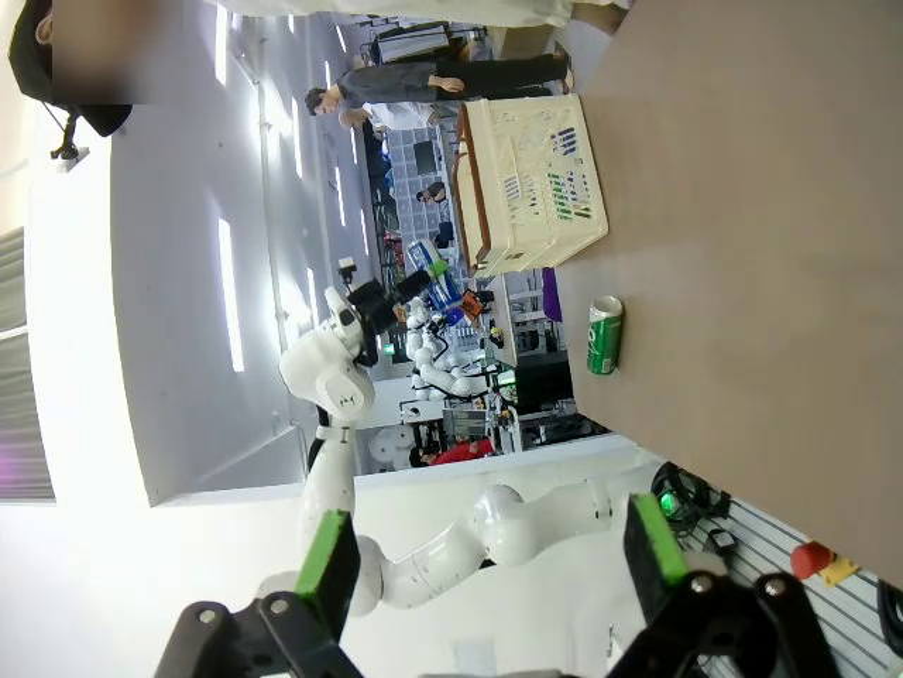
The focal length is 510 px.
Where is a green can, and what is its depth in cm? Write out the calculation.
Position in the image: (605, 335)
Endpoints: (603, 375), (607, 297)
Apparent size = sqrt((607 - 603)^2 + (375 - 297)^2) = 78 px
Real size ≈ 13.3 cm
Depth = focal length * real size / apparent size = 510 * 13.3 / 78 = 87.0 cm
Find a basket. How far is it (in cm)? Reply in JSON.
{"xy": [529, 182], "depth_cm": 77.1}
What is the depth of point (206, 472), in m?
2.37
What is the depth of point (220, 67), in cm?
297.6
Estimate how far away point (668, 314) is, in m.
0.62
